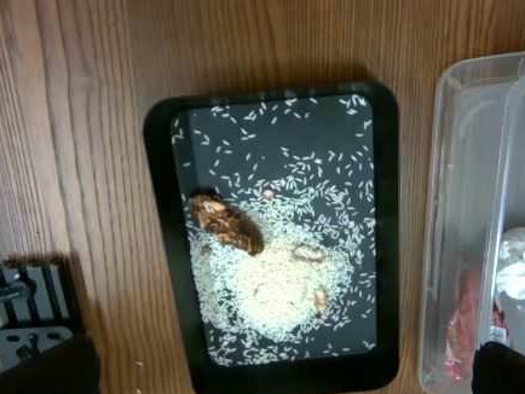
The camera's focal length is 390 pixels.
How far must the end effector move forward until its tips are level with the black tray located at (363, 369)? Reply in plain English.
The black tray is 21.7 cm ahead.
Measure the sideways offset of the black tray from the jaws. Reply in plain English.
About 7.5 cm to the right, I think.
